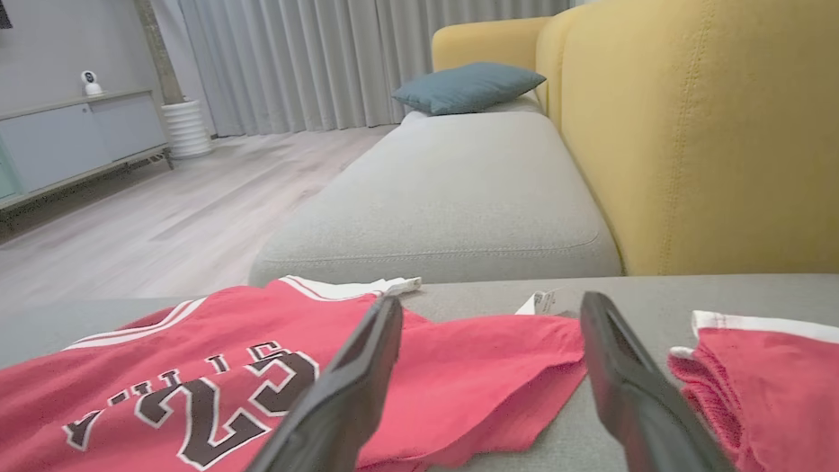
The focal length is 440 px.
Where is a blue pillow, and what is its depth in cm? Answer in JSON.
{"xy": [478, 85], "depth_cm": 161.5}
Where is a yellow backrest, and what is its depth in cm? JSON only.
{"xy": [754, 76], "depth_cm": 43.9}
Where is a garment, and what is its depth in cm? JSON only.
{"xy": [107, 433], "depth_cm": 25.2}
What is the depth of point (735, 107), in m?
0.454
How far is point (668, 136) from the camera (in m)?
0.502
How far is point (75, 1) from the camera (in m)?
2.472
